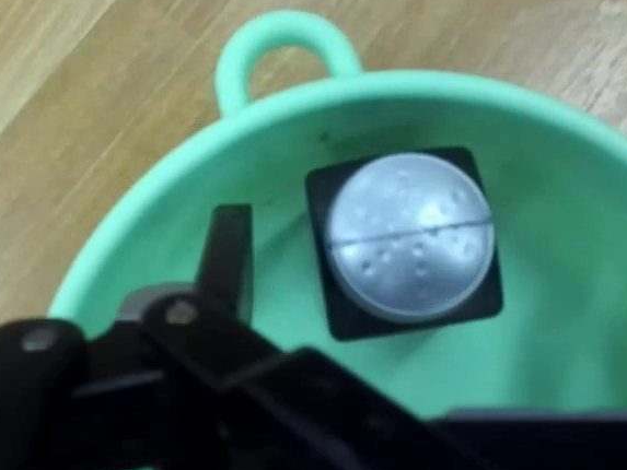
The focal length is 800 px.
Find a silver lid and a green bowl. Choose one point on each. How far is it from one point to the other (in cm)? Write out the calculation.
Silver lid: pixel (409, 231), depth ≈ 15.9 cm
Green bowl: pixel (594, 343), depth ≈ 19.9 cm
Gap in the image plane ≈ 6.0 cm
Depth gap = 19.9 − 15.9 = 4.0 cm
Distance = √(gap in the image plane² + depth gap²) = √(6.0² + 4.0²) = 7.2 cm
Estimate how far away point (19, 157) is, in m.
0.225
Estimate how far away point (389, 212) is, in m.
0.160
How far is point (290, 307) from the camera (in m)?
0.204
